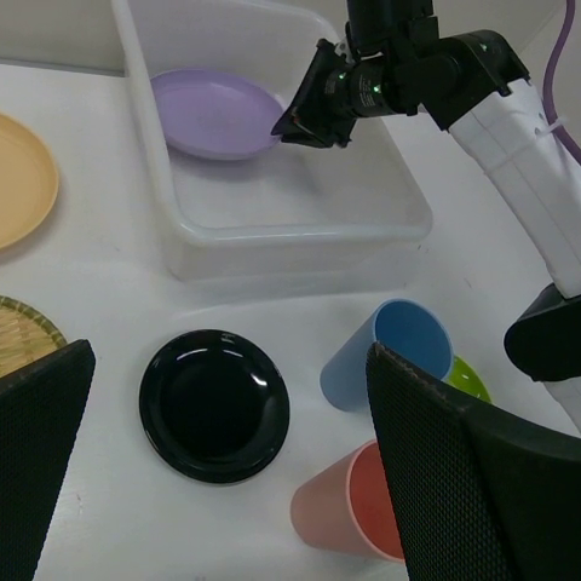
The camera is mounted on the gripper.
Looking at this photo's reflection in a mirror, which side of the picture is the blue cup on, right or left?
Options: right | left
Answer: left
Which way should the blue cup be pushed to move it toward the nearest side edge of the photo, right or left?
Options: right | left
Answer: right
